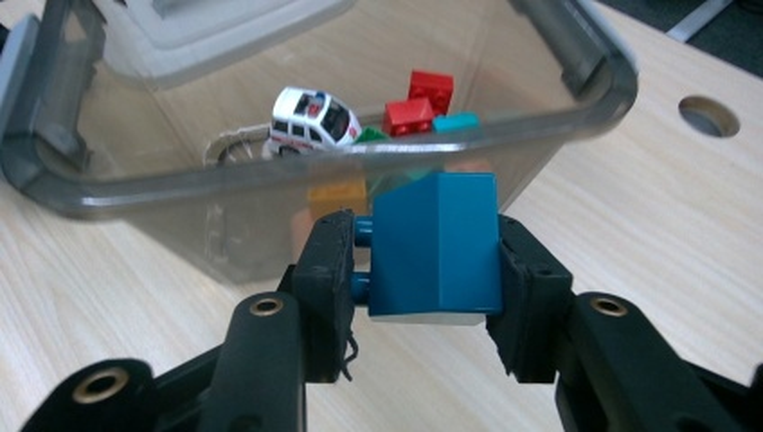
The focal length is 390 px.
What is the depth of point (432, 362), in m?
0.22
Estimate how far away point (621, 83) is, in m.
0.16
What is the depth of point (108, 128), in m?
0.18
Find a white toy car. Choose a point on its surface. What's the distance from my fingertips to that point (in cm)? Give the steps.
Where the fingertips would meet: pixel (411, 238), depth ≈ 11.2 cm
White toy car: pixel (314, 126), depth ≈ 25.5 cm
Ahead = object depth - fingertip depth = 25.5 - 11.2 = 14.3 cm
Right of the fingertips ≈ -5.2 cm
Down from the fingertips ≈ -6.4 cm
Straight-line distance = sqrt(ahead^2 + right^2 + down^2) = sqrt(14.3^2 + (-5.2)^2 + (-6.4)^2) = 16.5 cm
